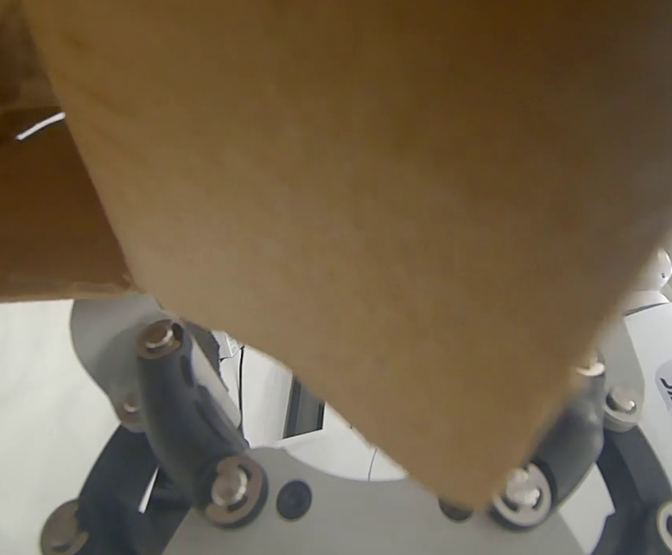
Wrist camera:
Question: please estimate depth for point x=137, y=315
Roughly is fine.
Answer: Close to 3 inches.

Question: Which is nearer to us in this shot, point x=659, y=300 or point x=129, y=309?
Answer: It's point x=129, y=309.

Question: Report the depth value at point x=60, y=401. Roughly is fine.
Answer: The camera is 11 inches from point x=60, y=401.

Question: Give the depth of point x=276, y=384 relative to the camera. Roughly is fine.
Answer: Somewhere near 78 inches.

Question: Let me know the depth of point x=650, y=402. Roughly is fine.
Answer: 11 inches.

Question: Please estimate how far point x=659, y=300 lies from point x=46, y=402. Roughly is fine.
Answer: roughly 22 inches

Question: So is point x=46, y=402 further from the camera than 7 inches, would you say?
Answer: Yes.

